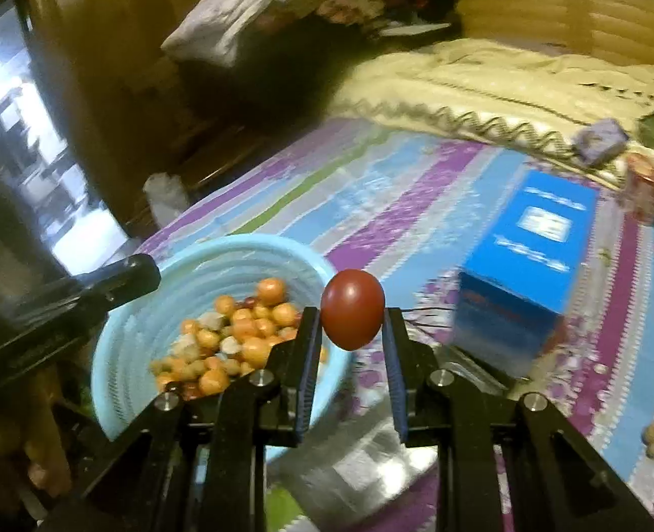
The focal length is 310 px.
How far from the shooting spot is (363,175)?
2.191ft

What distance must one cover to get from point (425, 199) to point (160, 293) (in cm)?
49.6

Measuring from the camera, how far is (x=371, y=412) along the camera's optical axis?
1.060 feet

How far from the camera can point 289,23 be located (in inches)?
39.30

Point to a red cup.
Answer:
[649, 193]

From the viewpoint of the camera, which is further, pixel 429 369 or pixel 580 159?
pixel 580 159

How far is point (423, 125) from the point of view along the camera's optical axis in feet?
2.504

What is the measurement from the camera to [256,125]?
1.271m

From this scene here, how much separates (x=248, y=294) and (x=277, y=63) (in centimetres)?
104.5

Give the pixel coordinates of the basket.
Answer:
(185, 272)

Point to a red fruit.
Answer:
[353, 310]

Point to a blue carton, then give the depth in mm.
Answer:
(525, 267), 184 mm

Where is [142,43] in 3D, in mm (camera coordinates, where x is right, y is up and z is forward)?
(-904, 1016, 993)

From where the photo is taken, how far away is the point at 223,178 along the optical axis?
1155 millimetres

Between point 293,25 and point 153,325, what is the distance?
48.91 inches

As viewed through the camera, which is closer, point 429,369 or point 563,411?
point 429,369

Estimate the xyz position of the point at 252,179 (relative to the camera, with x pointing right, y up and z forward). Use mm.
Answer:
(-207, 233, 813)

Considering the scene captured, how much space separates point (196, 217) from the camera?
0.732 metres

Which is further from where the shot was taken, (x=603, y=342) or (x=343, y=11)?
(x=343, y=11)

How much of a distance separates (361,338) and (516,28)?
1.803 meters

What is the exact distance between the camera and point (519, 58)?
2.714 feet
